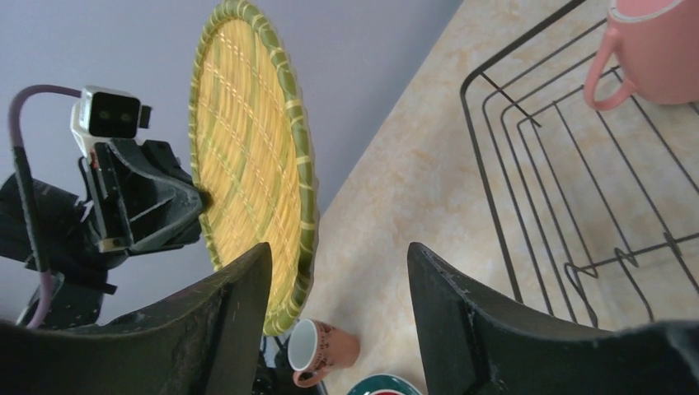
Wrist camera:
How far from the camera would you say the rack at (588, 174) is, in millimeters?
approx. 371 millimeters
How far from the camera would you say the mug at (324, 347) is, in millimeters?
approx. 475 millimeters
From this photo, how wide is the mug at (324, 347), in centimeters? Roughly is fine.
approx. 9 centimeters
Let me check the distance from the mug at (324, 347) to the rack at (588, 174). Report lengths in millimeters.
approx. 378 millimeters
